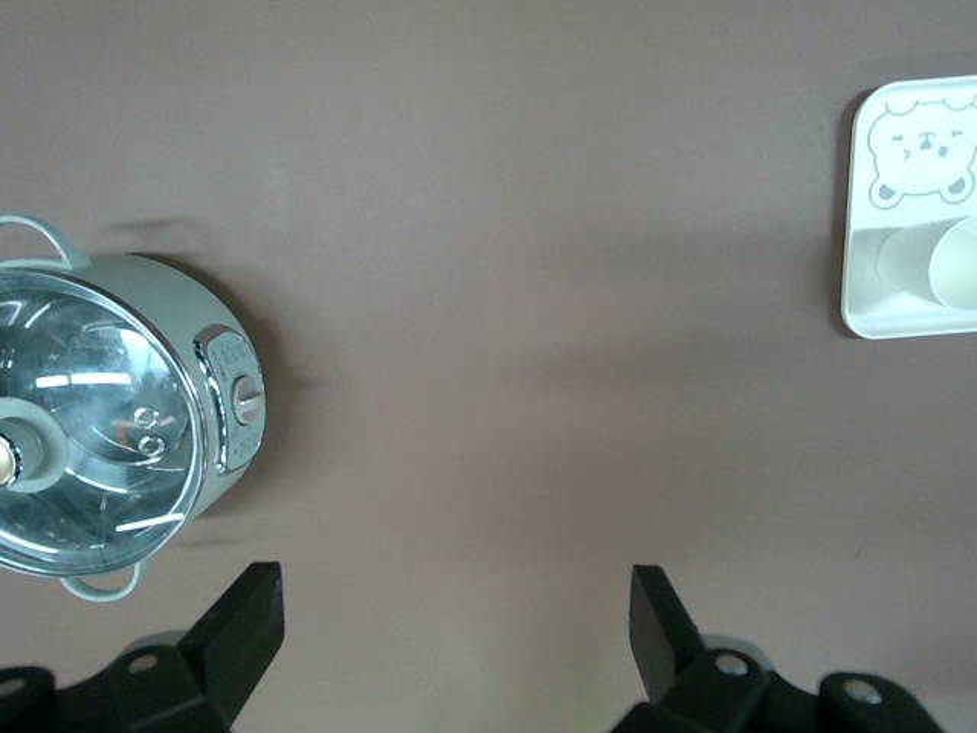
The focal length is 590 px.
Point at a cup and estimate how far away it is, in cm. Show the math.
Pixel: (954, 263)
Edge pixels: (926, 223), (926, 300)
Size in the image = 300 - 223 = 77 px
Physical size ~ 6.5 cm
Depth = focal length * physical size / size in the image = 590 * 6.5 / 77 = 49.8 cm
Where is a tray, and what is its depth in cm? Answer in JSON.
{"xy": [912, 151], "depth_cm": 51.5}
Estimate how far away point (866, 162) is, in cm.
51.7
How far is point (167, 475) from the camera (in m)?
0.51
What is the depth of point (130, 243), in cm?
53.8
